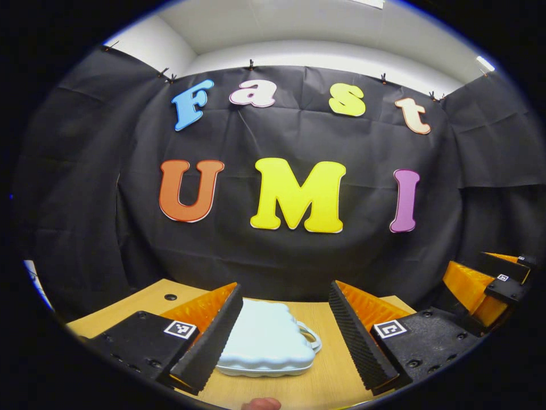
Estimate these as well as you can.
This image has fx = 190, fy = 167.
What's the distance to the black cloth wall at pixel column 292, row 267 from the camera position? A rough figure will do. Maybe 64 cm.
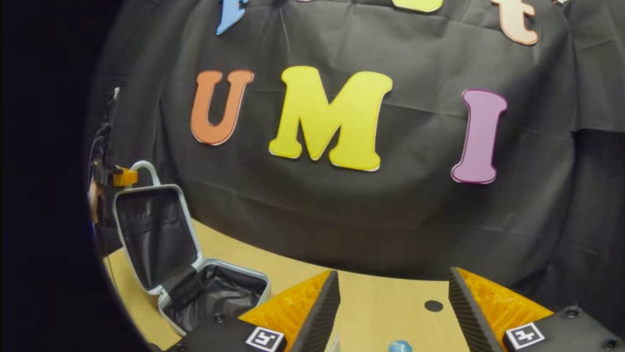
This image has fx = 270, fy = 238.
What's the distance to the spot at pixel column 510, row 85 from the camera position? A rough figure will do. Maybe 59 cm.
